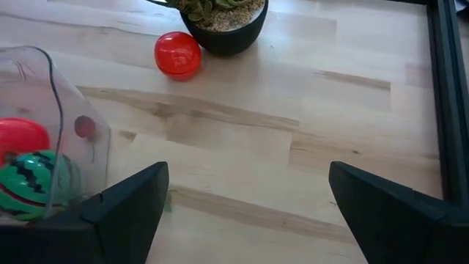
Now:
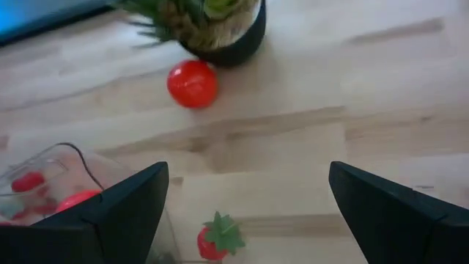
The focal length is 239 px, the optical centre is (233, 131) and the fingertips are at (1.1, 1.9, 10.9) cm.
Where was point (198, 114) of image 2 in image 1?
[173, 84]
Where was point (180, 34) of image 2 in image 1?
[185, 5]
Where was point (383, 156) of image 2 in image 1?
[314, 170]
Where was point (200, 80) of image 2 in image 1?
[187, 54]
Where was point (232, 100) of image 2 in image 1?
[209, 84]
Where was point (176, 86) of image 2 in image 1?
[163, 51]
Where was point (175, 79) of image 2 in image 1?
[164, 44]
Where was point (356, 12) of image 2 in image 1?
[332, 53]
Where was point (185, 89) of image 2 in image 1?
[171, 56]
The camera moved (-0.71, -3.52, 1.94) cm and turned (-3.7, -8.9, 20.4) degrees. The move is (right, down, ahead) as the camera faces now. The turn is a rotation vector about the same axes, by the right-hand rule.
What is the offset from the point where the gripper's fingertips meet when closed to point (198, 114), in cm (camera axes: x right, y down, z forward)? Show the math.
Same point in image 1: (173, 84)
Lens distortion: small
With the camera's turn undone = (173, 84) rotated by (3.7, 8.9, -20.4) degrees = (195, 87)
Disparity in y = 87 − 114 = -27 px
Pixels from centre = 87 − 131 = -44 px
Depth = (focal length × move down − pixels from centre × move ahead) / disparity = (239 × (-3.52) − (-44) × 1.94) / (-27) = (-841.28 − (-85.36)) / (-27) = -755.92 / (-27) = 28.0 cm
Right of the camera = (x − centre x) × depth / focal length = (198 − 233) × 28.0 / 239 = -4.1 cm
Down from the camera = (y − centre y) × depth / focal length = (114 − 131) × 28.0 / 239 = -2.0 cm
Offset = (right, down, depth) − fingertips = (-4.1, -2.0, 28.0) − (1.1, 1.9, 10.9) = (-5.2, -3.9, 17.1) cm
Between the fingers? no
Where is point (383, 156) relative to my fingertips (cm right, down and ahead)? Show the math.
Same point in image 1: (314, 170)
Lens distortion: small
With the camera's turn undone = (314, 170) rotated by (3.7, 8.9, -20.4) degrees = (363, 117)
Disparity in y = 117 − 156 = -39 px
Pixels from centre = 117 − 131 = -14 px
Depth = (focal length × move down − pixels from centre × move ahead) / disparity = (239 × (-3.52) − (-14) × 1.94) / (-39) = (-841.28 − (-27.16)) / (-39) = -814.12 / (-39) = 20.9 cm
Right of the camera ≈ 13.3 cm
Down from the camera ≈ 2.2 cm
Offset = (right, down, depth) − fingertips = (13.3, 2.2, 20.9) − (1.1, 1.9, 10.9) = (12.2, 0.3, 10.0) cm
Between the fingers? no
